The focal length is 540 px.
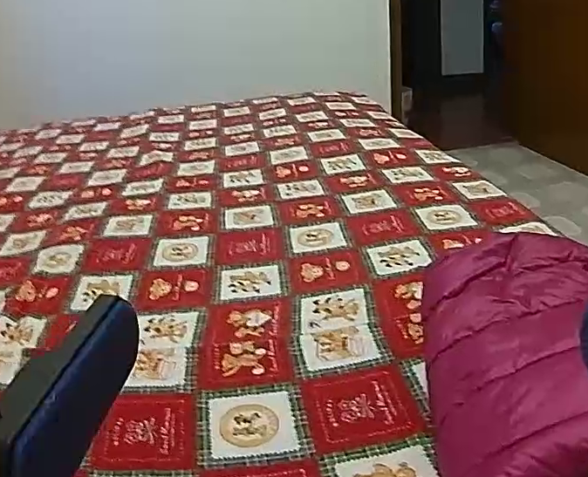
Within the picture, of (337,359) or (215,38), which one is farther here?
(215,38)

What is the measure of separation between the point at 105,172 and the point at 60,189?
116 millimetres

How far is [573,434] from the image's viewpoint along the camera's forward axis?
271 millimetres

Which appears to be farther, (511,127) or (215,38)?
(511,127)

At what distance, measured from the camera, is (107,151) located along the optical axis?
1.214 m

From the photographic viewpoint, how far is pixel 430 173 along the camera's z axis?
0.952 m

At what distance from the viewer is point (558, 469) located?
265 mm

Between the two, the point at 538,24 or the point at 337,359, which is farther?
the point at 538,24

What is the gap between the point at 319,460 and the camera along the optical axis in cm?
39.1

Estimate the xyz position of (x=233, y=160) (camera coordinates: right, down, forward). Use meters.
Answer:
(-0.125, -0.156, 1.092)

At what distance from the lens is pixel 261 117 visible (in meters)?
1.435

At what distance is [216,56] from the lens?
92.91 inches

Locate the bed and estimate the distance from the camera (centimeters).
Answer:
(265, 241), 74.4 centimeters

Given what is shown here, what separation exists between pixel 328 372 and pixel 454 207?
16.62 inches

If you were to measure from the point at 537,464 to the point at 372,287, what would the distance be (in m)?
0.359

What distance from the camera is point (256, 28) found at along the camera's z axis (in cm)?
234.9

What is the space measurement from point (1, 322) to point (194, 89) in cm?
198.3

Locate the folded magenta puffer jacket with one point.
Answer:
(518,381)

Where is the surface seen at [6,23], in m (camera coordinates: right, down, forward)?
(-1.351, -0.910, 2.073)
